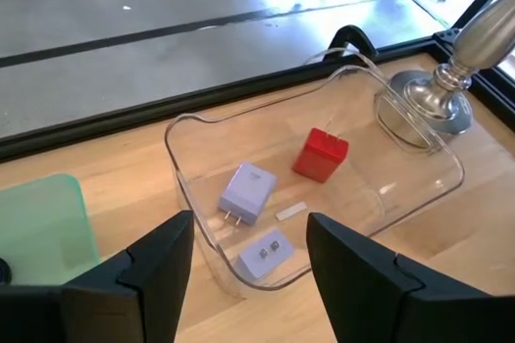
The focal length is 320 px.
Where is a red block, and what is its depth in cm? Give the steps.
Pixel: (321, 154)
Endpoints: (303, 148), (339, 165)
Span in pixels = √((339 − 303)² + (165 − 148)²) = 40 px
Real span ≈ 4.4 cm
Depth = focal length × real span / span in pixels = 320 × 4.4 / 40 = 35.2 cm
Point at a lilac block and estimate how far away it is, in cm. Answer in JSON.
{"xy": [245, 190], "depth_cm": 34.1}
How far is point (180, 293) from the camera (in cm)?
8.7
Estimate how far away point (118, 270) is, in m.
0.064
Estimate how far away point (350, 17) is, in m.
2.164
